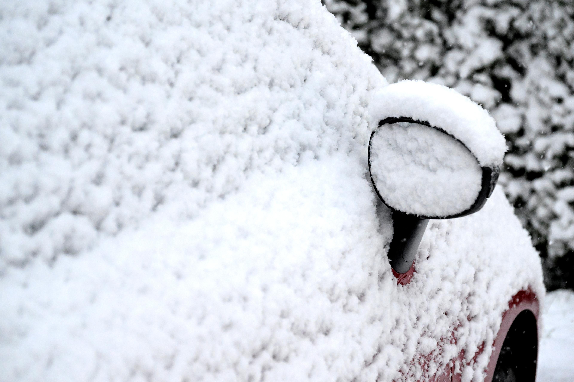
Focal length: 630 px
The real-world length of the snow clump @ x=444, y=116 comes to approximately 7in.
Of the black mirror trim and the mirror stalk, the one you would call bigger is the black mirror trim.
